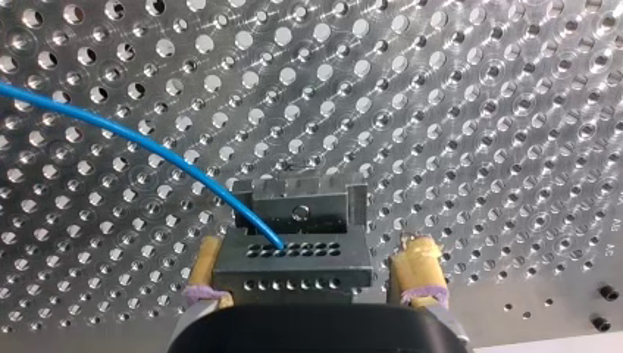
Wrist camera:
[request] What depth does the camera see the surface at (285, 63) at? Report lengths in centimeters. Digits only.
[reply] 23.4
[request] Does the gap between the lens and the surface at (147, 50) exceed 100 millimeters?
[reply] yes
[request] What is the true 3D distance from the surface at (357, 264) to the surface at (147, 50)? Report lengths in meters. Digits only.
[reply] 0.173
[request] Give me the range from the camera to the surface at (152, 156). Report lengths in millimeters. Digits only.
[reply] 253
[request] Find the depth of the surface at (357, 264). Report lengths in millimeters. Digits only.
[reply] 115
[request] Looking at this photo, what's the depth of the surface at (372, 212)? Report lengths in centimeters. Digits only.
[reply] 27.9
